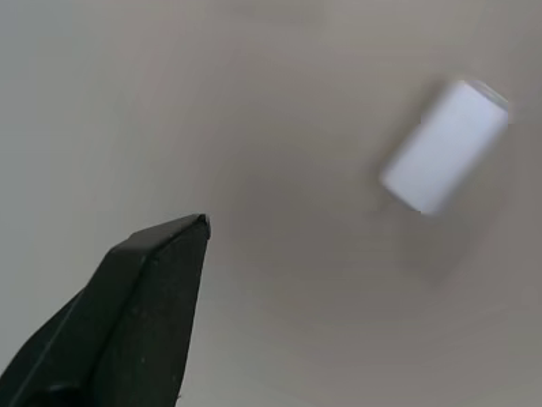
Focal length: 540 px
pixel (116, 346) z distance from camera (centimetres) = 6.7
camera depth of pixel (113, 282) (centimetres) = 7.3
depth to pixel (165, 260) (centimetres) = 8.3
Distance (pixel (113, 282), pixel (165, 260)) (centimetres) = 1.1
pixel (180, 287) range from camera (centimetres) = 9.0
